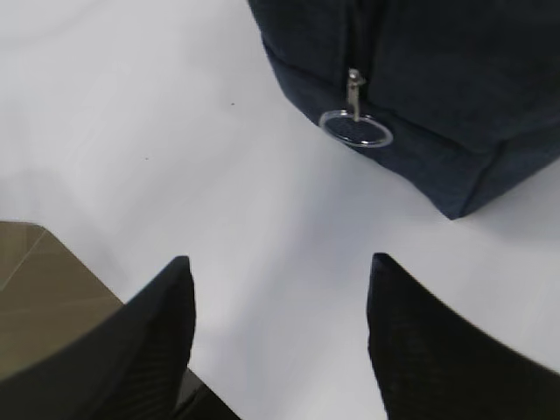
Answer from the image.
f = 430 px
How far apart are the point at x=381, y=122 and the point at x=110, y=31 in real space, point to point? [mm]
distance from the point at x=381, y=122 to the point at x=110, y=31 is roughly 246 mm

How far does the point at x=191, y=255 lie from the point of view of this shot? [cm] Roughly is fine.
From the viewpoint of this photo, the point at x=191, y=255 is 26 cm away.

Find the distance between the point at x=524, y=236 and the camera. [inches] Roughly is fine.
The range from the camera to the point at x=524, y=236 is 8 in.

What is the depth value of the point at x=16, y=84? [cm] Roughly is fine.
The point at x=16, y=84 appears at a camera distance of 33 cm.

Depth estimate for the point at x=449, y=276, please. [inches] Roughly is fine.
The point at x=449, y=276 lies at roughly 9 in from the camera.

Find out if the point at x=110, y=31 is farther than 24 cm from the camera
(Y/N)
Y

